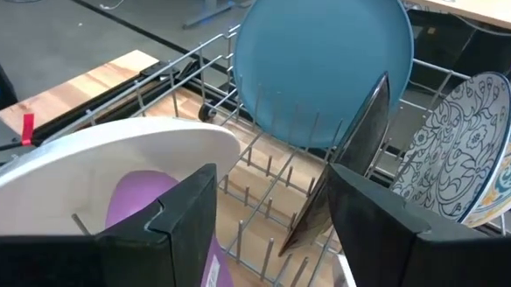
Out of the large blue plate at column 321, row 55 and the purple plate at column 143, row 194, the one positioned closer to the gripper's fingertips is the purple plate.
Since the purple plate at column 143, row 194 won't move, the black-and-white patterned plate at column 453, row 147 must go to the left in the image to meet it.
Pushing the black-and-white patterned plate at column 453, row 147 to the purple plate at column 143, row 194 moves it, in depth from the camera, closer
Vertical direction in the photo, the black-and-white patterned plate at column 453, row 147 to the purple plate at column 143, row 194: down.
